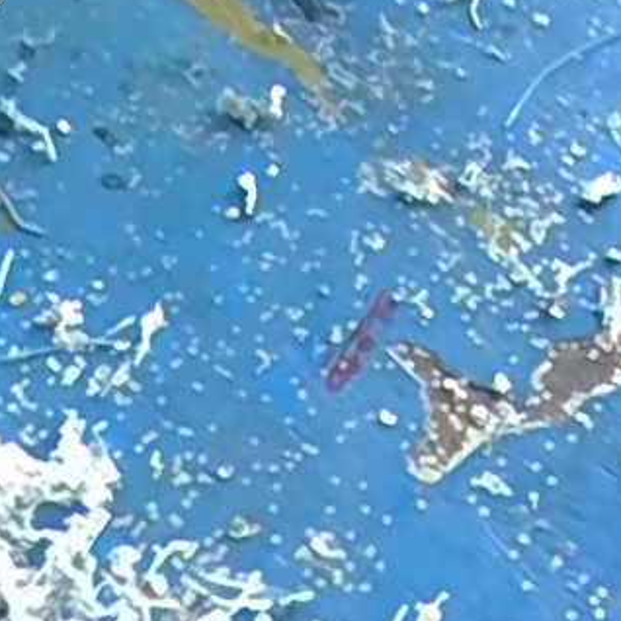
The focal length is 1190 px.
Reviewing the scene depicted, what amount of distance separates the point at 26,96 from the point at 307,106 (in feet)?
0.388

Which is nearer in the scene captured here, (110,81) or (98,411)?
(98,411)

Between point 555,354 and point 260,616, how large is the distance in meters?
0.125

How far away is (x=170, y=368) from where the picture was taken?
1.328 ft

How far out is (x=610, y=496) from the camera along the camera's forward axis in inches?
13.92

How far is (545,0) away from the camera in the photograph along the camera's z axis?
49.7cm

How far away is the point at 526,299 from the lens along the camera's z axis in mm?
402

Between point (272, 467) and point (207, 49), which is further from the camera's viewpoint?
point (207, 49)

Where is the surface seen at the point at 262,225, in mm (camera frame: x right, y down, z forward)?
(-17, -31, 439)

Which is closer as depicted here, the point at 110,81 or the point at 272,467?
the point at 272,467

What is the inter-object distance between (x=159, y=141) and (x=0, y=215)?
0.066 metres

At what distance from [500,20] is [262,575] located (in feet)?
0.851

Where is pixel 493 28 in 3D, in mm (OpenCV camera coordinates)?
(76, -118, 489)

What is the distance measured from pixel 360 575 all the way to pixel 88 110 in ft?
0.769

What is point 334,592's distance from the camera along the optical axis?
0.348 metres

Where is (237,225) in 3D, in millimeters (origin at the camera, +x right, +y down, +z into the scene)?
(-27, -31, 442)

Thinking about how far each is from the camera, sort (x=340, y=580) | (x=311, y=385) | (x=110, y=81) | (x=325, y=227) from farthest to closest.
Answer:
(x=110, y=81) → (x=325, y=227) → (x=311, y=385) → (x=340, y=580)

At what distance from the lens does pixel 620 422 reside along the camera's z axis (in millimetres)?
369

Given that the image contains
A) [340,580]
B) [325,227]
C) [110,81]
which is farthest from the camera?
[110,81]

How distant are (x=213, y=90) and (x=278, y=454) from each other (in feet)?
0.573

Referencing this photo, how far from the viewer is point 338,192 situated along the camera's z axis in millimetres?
442

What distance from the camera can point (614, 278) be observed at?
1.310 ft

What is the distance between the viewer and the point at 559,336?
391mm
